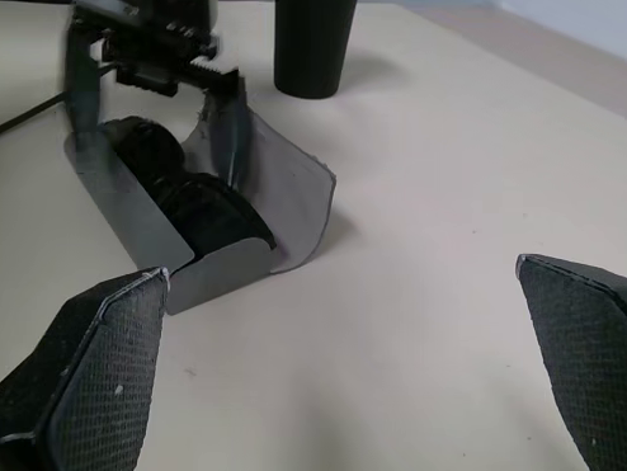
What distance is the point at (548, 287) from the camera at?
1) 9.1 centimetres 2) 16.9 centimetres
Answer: 1)
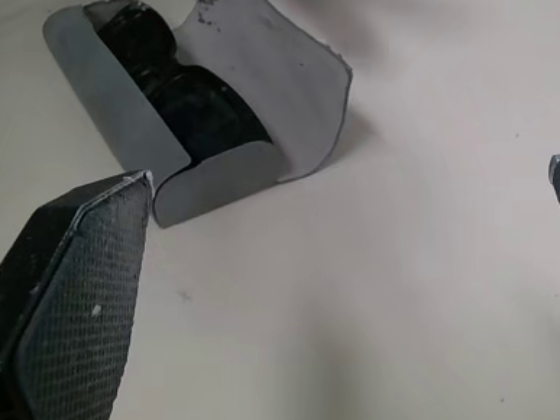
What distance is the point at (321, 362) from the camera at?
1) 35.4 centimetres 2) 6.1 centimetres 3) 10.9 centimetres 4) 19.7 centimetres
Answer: 4)
